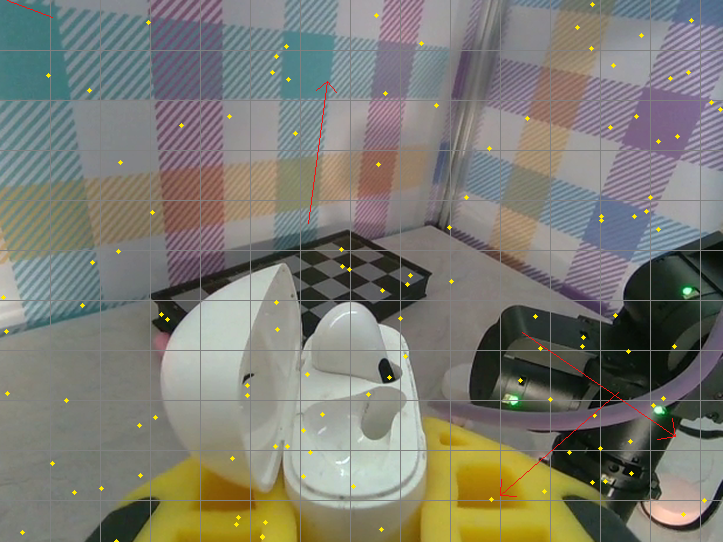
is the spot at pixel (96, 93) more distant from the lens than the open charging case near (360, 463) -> yes
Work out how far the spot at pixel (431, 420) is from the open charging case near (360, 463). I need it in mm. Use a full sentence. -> The Euclidean distance from the spot at pixel (431, 420) to the open charging case near (360, 463) measures 26 millimetres.
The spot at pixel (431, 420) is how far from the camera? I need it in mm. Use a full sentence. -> The camera is separated from the spot at pixel (431, 420) by 82 millimetres.
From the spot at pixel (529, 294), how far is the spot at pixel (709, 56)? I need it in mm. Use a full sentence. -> The actual distance between the spot at pixel (529, 294) and the spot at pixel (709, 56) is close to 418 millimetres.
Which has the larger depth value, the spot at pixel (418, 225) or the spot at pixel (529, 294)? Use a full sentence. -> Seen from the camera, of the spot at pixel (418, 225) and the spot at pixel (529, 294) the further one is the spot at pixel (418, 225).
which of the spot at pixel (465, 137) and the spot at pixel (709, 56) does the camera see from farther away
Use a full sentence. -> Of the two, the spot at pixel (465, 137) and the spot at pixel (709, 56), the farther is the spot at pixel (465, 137).
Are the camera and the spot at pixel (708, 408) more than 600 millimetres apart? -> no
